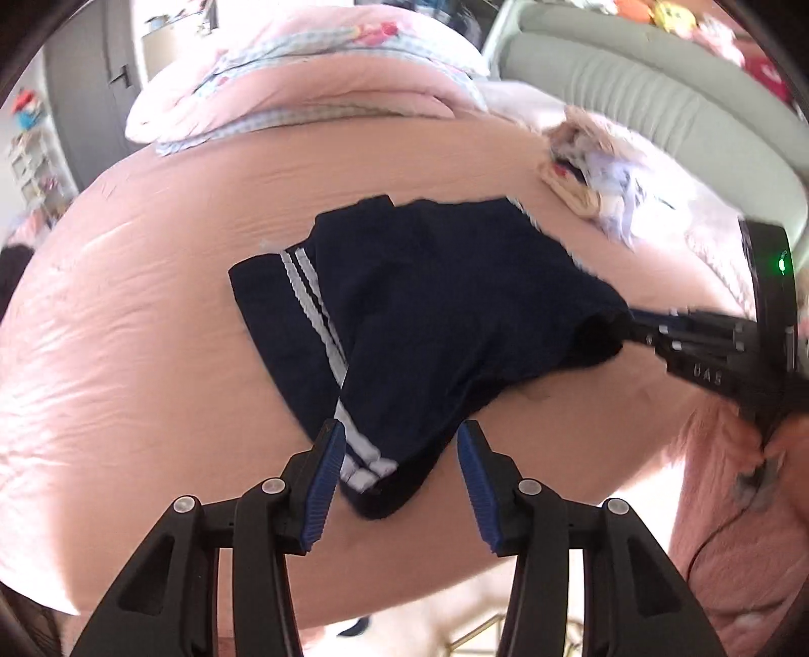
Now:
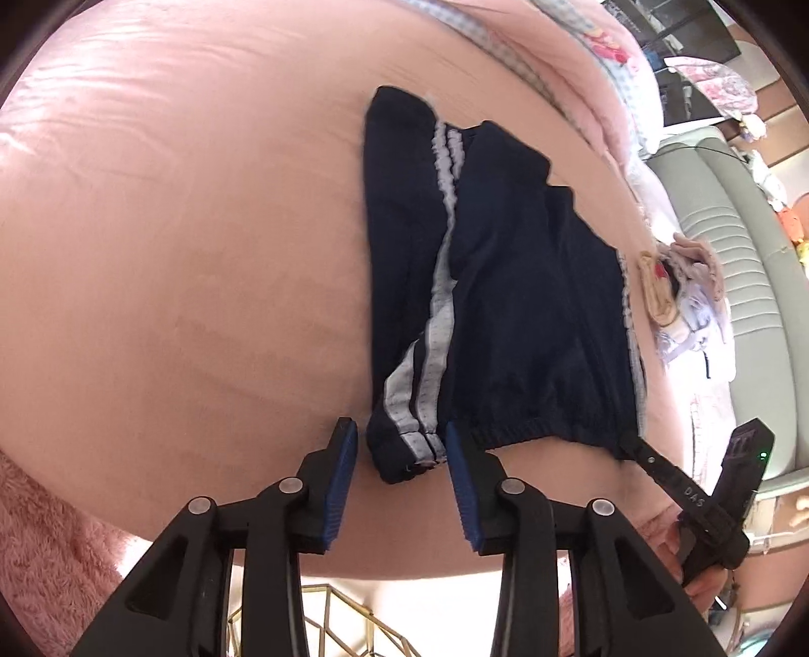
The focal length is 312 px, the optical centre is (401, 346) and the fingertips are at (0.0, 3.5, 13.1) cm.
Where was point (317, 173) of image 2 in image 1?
[232, 371]
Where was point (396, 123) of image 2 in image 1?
[255, 288]
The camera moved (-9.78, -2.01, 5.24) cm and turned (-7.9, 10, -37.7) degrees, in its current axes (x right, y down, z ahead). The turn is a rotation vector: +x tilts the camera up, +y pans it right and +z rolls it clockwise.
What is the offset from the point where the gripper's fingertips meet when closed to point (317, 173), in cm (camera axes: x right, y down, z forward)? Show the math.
Same point in image 1: (232, 371)
Lens distortion: too large to triangulate
Depth ≈ 13.2 cm
Right of the camera ≈ -4.1 cm
Down from the camera ≈ -8.5 cm
Offset = (right, down, depth) - fingertips = (-4.1, -8.5, 13.2) - (0.0, 3.5, 13.1) = (-4.1, -12.0, 0.1) cm
Is that point where the fingertips would close? no
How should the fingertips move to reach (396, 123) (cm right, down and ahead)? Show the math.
Same point in image 1: (255, 288)
Lens distortion: too large to triangulate
Depth ≈ 16.3 cm
Right of the camera ≈ -0.3 cm
Down from the camera ≈ -14.3 cm
Offset = (right, down, depth) - fingertips = (-0.3, -14.3, 16.3) - (0.0, 3.5, 13.1) = (-0.3, -17.8, 3.2) cm
Is that point where the fingertips would close? no
